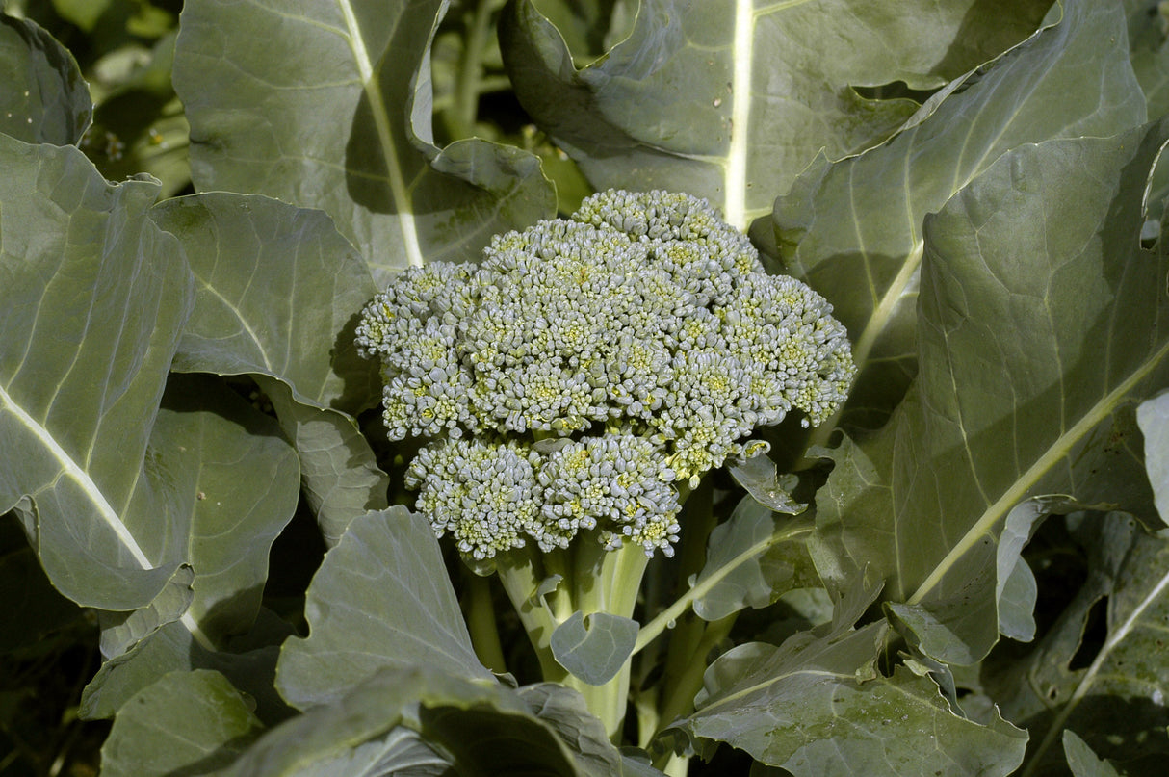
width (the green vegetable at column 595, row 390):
124 millimetres.
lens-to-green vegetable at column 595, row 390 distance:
353 millimetres.
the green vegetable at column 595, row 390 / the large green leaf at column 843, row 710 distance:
109 millimetres.
